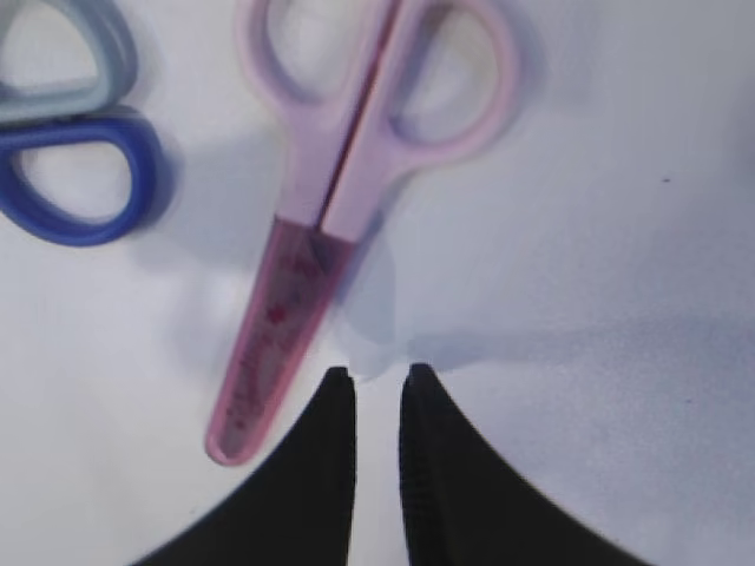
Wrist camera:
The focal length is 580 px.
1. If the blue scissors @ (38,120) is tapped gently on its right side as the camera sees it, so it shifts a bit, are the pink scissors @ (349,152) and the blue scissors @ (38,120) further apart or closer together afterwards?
further apart
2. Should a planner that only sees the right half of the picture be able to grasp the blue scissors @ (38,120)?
no
